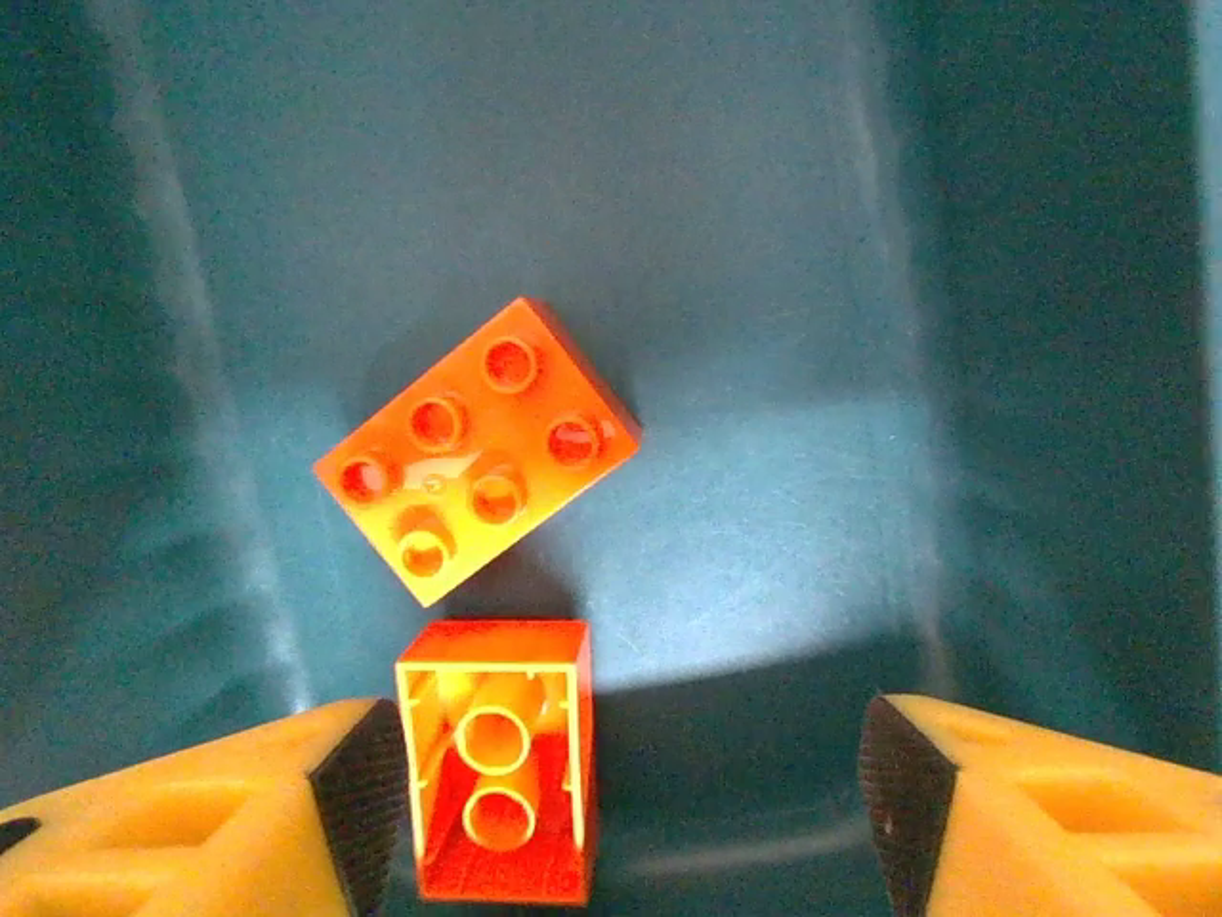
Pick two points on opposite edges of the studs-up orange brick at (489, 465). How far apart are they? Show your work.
Actual span ≈ 3.1 cm
Edges: (419, 378), (538, 525)
Span in the image = √((538 - 419)² + (525 - 378)²) = 189 px
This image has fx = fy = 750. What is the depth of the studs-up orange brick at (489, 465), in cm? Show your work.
Distance from the camera = focal length · actual span / span in the image = 750 · 3.1 / 189 = 12.3 cm
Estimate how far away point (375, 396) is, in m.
0.144
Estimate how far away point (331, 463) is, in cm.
12.7
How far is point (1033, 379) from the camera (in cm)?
10.5
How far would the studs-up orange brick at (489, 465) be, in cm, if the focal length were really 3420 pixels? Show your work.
Distance from the camera = focal length · actual span / span in the image = 3420 · 3.1 / 189 = 56.1 cm
